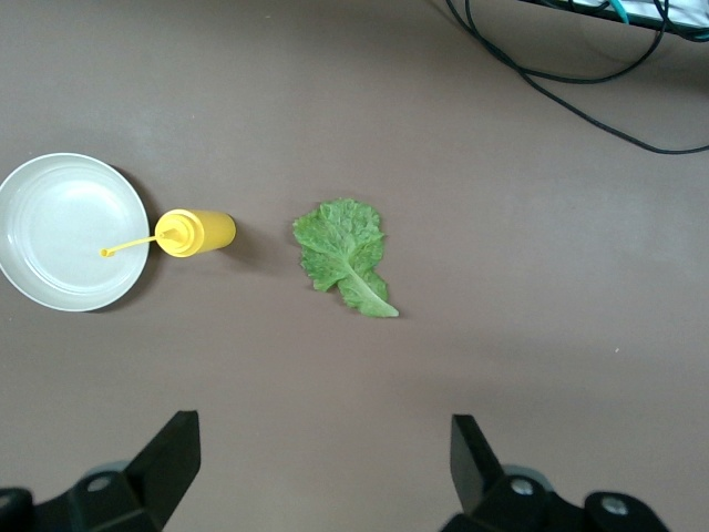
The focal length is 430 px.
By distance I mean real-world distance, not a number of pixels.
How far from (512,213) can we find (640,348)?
0.871ft

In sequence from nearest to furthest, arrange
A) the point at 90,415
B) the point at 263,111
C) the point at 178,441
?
the point at 178,441, the point at 263,111, the point at 90,415

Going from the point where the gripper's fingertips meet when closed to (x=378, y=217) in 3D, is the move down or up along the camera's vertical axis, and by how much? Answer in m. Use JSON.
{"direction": "up", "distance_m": 0.125}

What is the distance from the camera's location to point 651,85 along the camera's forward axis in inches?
21.83

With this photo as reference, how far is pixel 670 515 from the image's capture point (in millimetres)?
618

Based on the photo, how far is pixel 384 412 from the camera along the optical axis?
59.3 cm

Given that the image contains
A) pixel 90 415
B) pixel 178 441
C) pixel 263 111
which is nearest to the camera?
pixel 178 441

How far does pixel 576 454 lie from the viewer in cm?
60.5

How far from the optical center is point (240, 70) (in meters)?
0.541

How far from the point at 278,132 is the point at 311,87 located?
7.1 cm

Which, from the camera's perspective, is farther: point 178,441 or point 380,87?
point 380,87

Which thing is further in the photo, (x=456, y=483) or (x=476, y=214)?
(x=476, y=214)

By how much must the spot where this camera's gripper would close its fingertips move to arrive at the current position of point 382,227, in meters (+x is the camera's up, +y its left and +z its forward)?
(0.112, -0.044, 0.403)

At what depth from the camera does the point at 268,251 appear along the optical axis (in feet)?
1.857

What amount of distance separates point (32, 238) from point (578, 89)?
73.4cm

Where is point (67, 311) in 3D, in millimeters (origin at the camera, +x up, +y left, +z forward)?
(-59, 389, 570)

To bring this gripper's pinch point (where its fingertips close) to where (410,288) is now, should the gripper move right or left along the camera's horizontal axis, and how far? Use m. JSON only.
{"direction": "right", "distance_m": 0.082}

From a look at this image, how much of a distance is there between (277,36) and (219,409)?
0.498 meters

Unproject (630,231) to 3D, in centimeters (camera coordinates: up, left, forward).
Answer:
(5.0, -36.9, 57.4)

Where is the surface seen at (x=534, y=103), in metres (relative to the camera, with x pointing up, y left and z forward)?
(0.213, -0.230, 0.554)

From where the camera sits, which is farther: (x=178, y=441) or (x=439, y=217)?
(x=439, y=217)

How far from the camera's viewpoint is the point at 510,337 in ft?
1.922

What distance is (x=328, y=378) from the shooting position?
1.922 ft

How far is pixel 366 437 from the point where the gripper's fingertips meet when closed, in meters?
0.467

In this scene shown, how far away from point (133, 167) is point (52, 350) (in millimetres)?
271

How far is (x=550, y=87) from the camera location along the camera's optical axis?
55.1 cm

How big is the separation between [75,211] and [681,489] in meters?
0.922
